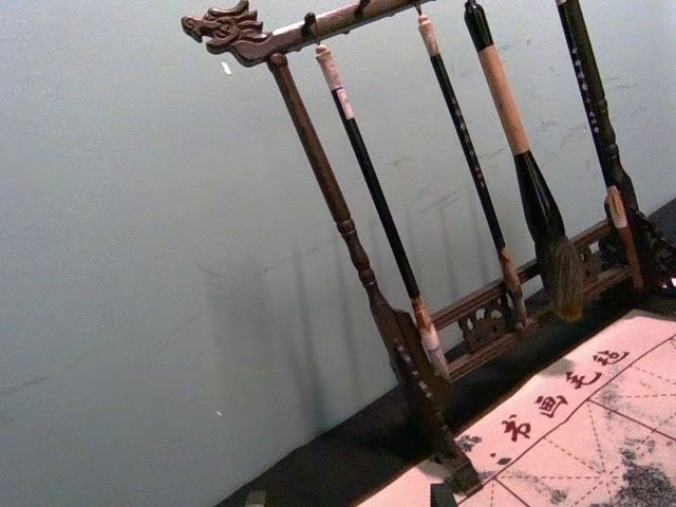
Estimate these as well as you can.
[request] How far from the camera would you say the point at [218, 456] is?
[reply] 0.386 m
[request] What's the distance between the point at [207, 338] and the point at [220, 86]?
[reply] 0.217 m
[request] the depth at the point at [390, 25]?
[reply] 0.363 m
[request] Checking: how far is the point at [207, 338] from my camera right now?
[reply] 0.372 m
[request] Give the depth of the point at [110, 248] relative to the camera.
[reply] 0.337 m
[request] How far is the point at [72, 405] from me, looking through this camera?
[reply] 0.348 m
